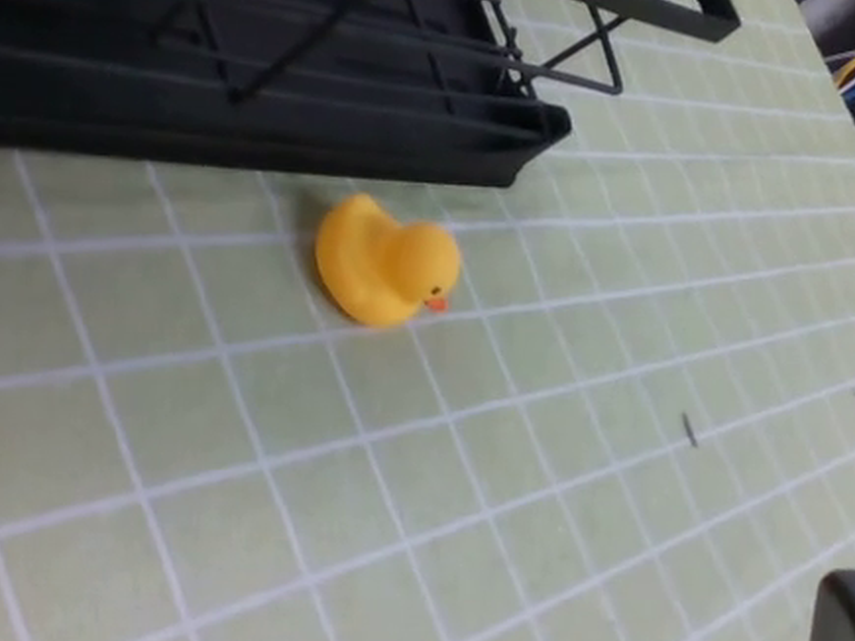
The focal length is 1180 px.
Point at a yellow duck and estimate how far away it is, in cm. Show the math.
Location: (384, 268)
Opposite edges: (316, 238), (444, 293)
Size in the image = √((444 − 316)² + (293 − 238)²) = 139 px
True size ≈ 5.2 cm
Distance = focal length × true size ÷ size in the image = 1180 × 5.2 ÷ 139 = 44.1 cm
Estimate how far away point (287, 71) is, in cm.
42.3
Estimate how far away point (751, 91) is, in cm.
86.5
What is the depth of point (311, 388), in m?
0.416
